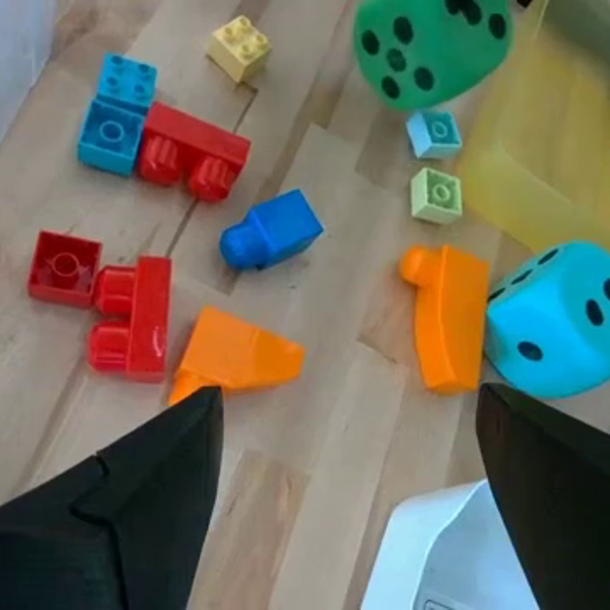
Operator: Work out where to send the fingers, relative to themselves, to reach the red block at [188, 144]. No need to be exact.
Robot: Left 80 millimeters, up 37 millimeters, forward 244 millimeters
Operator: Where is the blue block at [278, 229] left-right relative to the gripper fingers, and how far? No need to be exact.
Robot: Left 26 millimeters
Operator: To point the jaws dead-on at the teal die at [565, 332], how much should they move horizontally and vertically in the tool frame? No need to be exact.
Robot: Right 151 millimeters, down 74 millimeters
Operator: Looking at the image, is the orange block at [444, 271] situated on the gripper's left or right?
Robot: Right
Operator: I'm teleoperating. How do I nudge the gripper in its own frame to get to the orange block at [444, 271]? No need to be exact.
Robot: Right 84 millimeters, down 47 millimeters, forward 261 millimeters
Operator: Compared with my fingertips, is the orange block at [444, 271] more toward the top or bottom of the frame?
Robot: Top
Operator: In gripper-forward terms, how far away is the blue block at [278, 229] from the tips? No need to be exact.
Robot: 231 millimeters
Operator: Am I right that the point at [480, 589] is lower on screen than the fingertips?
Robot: Yes
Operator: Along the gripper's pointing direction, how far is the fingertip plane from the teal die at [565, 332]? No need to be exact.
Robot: 218 millimeters
